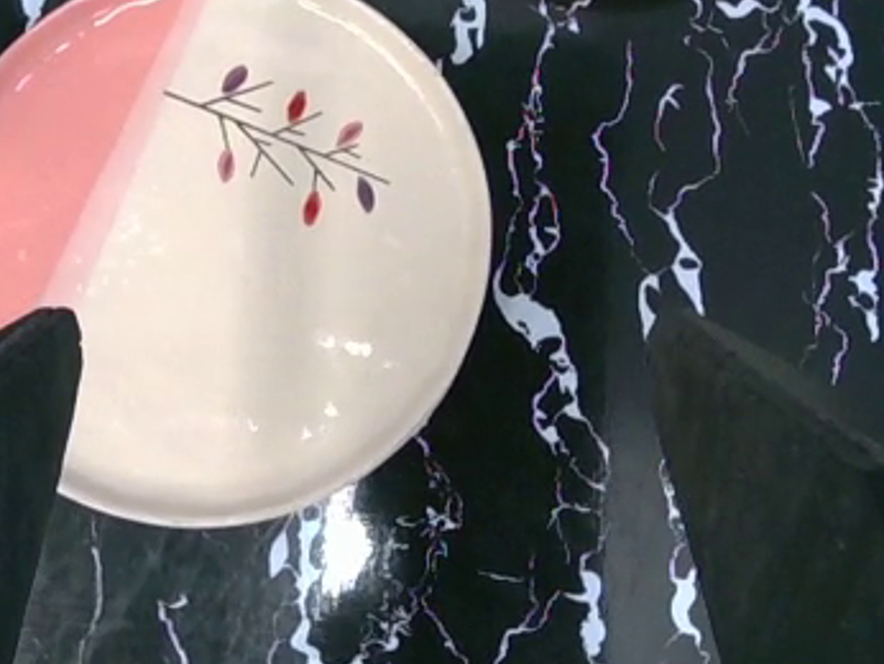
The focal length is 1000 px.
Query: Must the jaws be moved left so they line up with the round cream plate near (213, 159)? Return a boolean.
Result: True
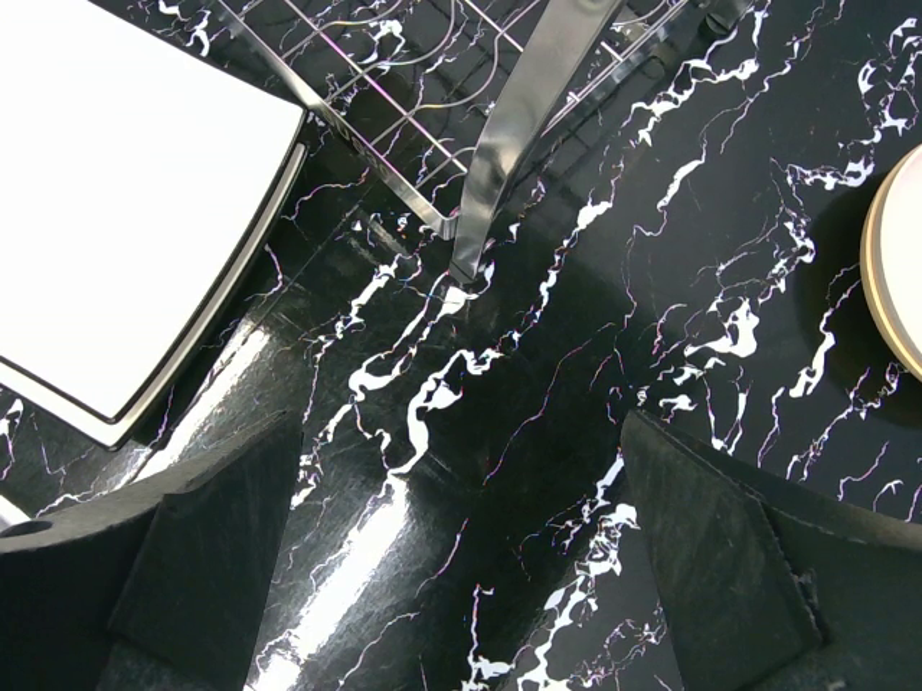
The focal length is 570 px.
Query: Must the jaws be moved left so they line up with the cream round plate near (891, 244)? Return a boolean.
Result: False
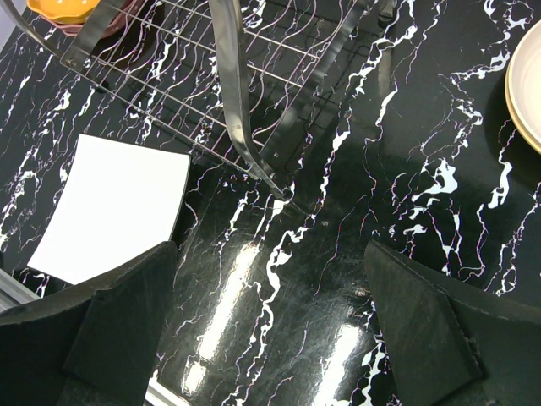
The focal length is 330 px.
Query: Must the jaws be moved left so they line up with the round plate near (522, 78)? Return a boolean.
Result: False
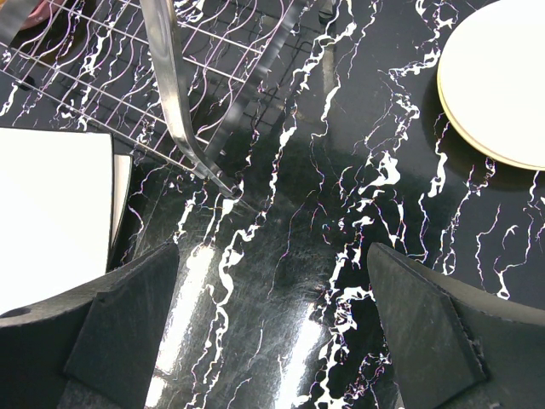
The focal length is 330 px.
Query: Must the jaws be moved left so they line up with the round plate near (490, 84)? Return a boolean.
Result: False
